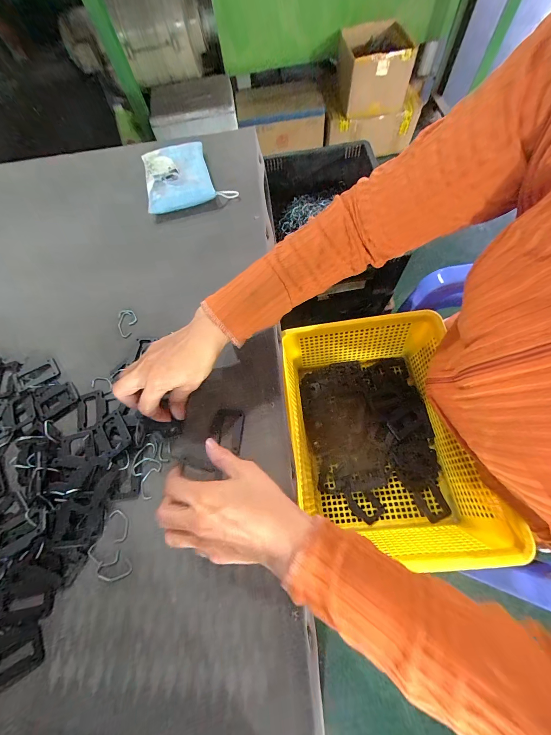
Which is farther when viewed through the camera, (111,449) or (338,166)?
(338,166)

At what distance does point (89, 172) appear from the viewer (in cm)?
57.9

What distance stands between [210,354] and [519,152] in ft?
0.940

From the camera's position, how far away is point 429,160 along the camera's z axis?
21.0 centimetres

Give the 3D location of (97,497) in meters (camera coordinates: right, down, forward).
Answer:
(-0.196, 0.142, 0.314)

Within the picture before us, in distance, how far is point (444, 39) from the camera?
1.530 metres

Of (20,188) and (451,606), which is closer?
(451,606)

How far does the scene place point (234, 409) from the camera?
1.137 ft

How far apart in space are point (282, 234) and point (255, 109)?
129.6cm

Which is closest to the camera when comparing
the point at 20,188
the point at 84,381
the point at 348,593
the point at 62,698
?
the point at 348,593

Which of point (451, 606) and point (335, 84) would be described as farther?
point (335, 84)

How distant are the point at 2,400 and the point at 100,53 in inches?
59.48

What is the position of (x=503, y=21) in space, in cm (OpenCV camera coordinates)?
(98.0, -149.4, 114.6)

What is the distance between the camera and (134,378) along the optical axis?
0.305 meters

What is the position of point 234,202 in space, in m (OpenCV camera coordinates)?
(-0.074, -0.299, 0.496)

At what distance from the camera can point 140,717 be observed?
255 mm

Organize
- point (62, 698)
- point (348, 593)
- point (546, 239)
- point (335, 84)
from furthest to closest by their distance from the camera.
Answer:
point (335, 84)
point (62, 698)
point (348, 593)
point (546, 239)

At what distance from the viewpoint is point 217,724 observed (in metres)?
0.248

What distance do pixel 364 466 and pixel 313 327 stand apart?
0.729 feet

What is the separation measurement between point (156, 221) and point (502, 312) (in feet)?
1.708

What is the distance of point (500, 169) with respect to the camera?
0.601 feet

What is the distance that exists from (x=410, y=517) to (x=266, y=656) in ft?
0.796

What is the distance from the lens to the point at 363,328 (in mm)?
423
